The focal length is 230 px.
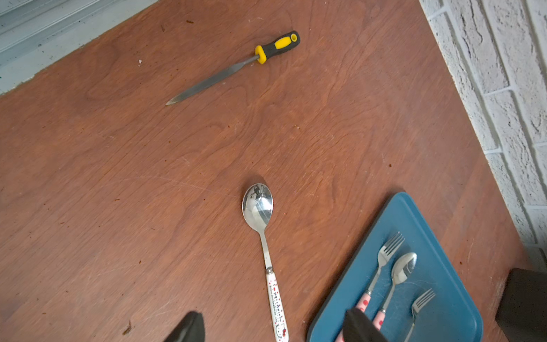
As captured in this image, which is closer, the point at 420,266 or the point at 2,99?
the point at 2,99

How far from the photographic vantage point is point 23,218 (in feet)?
0.600

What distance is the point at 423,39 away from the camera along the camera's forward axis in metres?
0.442

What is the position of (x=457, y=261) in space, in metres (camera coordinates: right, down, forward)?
(0.376, 0.174, 0.465)

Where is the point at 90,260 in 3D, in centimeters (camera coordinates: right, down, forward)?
(-15.6, 7.1, 19.9)

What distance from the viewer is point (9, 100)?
0.186 m

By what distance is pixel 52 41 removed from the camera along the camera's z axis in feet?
0.692

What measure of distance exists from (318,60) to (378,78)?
0.402 ft

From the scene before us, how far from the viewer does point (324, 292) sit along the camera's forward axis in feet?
1.007

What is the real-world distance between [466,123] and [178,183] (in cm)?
58.2

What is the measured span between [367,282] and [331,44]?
32.7 centimetres

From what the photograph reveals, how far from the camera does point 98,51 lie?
0.703ft

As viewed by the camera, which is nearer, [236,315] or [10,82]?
[10,82]

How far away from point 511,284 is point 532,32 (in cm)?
50.1

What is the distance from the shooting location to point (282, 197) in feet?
0.938

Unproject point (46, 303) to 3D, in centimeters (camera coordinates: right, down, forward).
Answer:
(-18.0, 9.9, 18.4)

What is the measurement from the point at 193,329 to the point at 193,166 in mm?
180

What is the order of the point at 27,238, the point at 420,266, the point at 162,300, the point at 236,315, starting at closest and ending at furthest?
1. the point at 27,238
2. the point at 162,300
3. the point at 236,315
4. the point at 420,266

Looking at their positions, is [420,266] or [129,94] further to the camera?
[420,266]

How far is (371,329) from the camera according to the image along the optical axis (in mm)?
76

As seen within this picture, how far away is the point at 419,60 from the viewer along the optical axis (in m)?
0.434

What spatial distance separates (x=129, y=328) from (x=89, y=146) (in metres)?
0.155

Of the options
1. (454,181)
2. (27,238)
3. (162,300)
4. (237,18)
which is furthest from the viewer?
(454,181)
